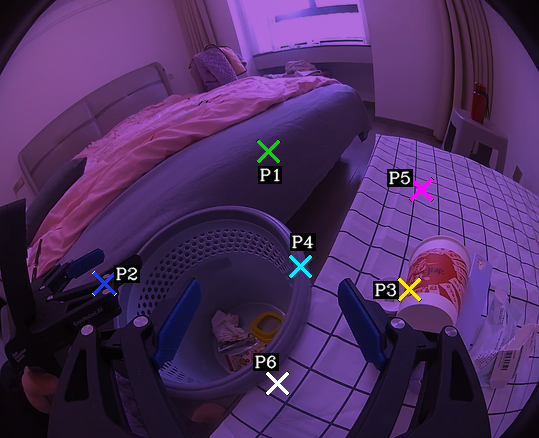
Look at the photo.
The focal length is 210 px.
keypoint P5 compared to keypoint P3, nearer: keypoint P3
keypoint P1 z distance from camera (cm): 48.4
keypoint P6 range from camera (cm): 14.3
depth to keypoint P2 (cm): 11.8
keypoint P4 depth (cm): 20.3
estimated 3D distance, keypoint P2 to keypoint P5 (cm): 42.9
